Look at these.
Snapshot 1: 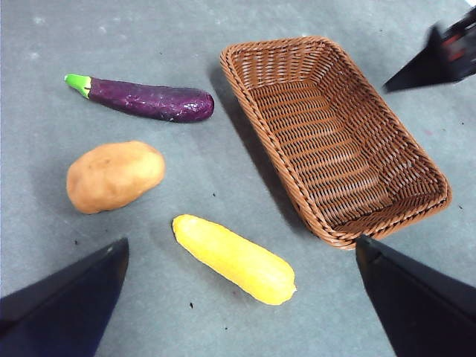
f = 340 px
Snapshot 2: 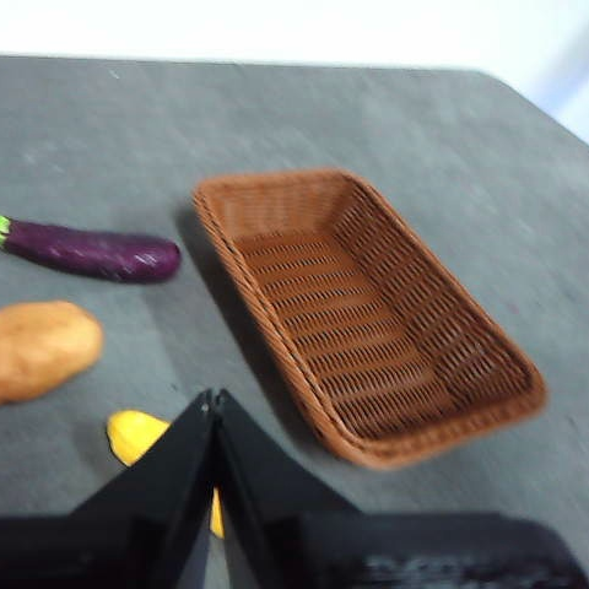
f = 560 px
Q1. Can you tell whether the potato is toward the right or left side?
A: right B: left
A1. B

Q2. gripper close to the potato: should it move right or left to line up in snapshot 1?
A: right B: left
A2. B

